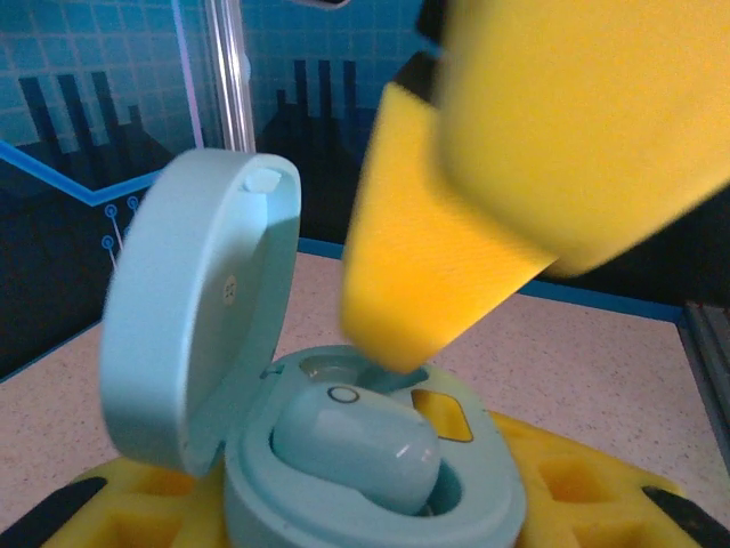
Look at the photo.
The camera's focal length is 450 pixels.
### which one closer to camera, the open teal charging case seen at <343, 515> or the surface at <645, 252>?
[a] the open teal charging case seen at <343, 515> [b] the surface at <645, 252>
[a] the open teal charging case seen at <343, 515>

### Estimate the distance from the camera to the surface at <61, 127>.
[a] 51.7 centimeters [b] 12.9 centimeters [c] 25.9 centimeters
[a] 51.7 centimeters

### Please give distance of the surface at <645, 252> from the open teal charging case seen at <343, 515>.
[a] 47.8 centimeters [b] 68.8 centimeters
[b] 68.8 centimeters

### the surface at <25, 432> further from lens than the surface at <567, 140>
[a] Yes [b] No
[a] Yes

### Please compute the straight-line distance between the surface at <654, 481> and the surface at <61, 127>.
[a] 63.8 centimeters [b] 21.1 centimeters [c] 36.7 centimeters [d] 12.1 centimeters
[a] 63.8 centimeters

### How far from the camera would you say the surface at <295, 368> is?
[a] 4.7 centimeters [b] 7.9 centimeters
[b] 7.9 centimeters

